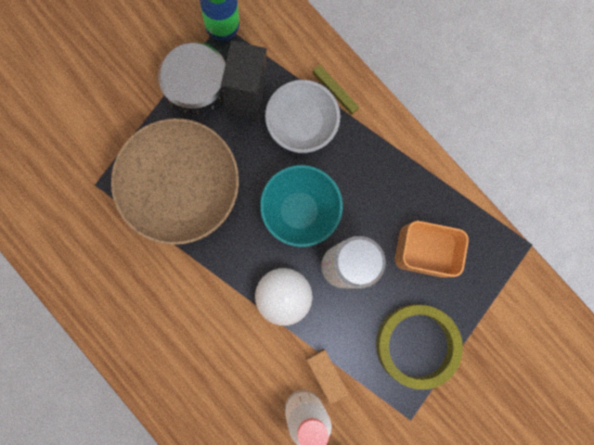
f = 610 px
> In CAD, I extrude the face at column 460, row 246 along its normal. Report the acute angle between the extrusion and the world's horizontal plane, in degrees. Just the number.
0
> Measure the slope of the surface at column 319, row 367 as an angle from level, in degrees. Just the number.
0
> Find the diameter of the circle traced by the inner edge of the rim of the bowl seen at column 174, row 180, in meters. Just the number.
0.145
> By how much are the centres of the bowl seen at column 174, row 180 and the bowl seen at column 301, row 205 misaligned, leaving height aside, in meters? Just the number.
0.151
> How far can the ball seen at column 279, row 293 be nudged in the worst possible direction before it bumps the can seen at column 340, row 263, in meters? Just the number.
0.023
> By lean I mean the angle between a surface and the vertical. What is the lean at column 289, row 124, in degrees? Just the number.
90
